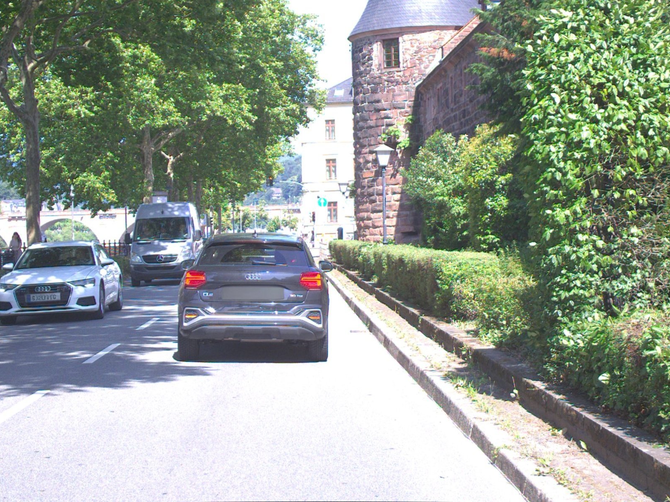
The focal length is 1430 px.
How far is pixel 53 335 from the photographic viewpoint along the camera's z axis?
21669 millimetres

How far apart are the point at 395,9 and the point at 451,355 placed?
6034 centimetres

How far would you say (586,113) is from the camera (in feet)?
34.6

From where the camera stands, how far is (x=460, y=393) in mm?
12380

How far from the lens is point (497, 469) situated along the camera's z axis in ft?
29.5

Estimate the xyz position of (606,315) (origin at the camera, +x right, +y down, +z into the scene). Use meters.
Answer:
(1.99, 0.47, 10.53)

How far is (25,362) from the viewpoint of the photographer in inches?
668

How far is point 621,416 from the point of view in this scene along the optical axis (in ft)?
29.3

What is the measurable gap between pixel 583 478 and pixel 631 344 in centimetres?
97

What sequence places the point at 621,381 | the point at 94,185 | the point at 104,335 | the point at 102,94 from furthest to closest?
the point at 94,185 → the point at 102,94 → the point at 104,335 → the point at 621,381

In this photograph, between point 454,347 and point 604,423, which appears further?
point 454,347

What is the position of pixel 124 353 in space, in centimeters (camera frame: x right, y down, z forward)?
(-263, 127, 1787)

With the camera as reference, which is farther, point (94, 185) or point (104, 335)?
point (94, 185)

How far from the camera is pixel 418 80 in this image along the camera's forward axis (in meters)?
73.6

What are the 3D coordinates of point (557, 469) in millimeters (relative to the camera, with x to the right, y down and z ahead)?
(1277, 1241, 8235)

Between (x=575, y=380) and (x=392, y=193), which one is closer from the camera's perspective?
(x=575, y=380)

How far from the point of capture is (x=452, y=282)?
1918 cm

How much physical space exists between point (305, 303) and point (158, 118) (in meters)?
53.9

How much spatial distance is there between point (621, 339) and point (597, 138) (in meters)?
2.09

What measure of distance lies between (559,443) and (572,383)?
50.6 inches

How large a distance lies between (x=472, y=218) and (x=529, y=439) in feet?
127

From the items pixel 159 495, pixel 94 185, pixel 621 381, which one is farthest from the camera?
pixel 94 185

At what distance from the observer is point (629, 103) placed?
1046 cm
